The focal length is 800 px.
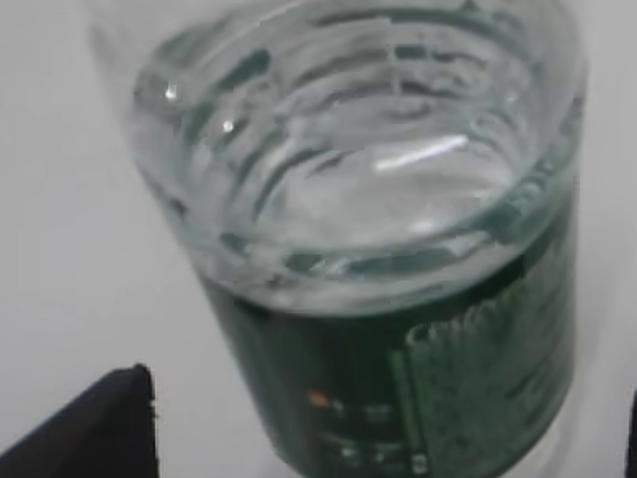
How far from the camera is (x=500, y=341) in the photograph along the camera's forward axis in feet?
0.345

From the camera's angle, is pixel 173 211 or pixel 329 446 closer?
pixel 329 446

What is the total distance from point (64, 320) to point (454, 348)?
0.140m

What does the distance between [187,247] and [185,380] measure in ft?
0.132

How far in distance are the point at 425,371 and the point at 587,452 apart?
0.253 feet

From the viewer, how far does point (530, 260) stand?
0.324 feet

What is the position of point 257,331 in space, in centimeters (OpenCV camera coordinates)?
(-0.8, 1.2, 10.5)

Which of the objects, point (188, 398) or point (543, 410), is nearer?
point (543, 410)

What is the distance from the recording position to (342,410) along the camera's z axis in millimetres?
112

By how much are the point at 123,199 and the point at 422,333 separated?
161mm

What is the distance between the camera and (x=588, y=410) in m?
0.168

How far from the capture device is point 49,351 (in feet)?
0.687

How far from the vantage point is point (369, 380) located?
10.4cm

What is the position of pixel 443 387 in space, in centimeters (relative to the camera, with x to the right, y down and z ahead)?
(1.7, 2.0, 10.7)

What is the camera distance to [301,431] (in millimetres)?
124

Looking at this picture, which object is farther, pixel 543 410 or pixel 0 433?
pixel 0 433

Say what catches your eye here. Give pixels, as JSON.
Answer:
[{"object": "bottle", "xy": [374, 273]}]

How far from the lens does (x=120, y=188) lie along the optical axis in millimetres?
244
